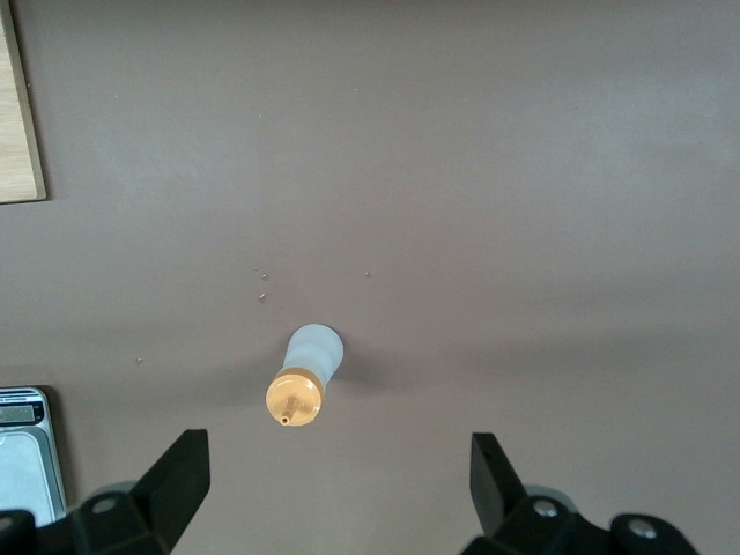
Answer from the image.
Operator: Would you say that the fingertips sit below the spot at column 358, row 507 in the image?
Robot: No.
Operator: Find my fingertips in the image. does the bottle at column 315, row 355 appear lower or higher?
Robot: Higher.
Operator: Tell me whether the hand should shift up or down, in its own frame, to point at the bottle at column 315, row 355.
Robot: Down.
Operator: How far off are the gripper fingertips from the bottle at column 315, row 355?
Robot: About 32.9cm.
